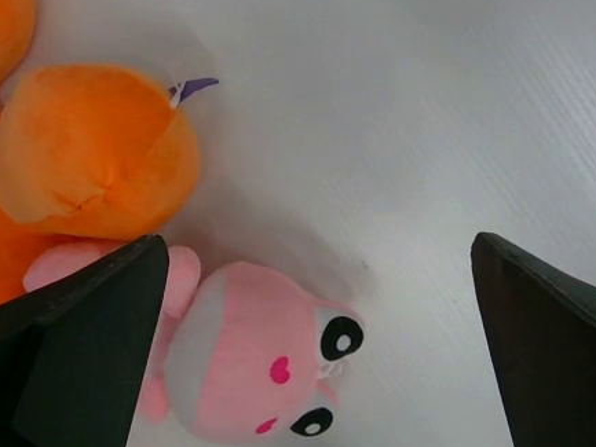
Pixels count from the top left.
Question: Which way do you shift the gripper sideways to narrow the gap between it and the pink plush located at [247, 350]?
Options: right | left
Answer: left

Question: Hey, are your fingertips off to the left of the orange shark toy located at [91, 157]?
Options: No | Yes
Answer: No

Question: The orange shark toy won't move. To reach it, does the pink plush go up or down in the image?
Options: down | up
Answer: up

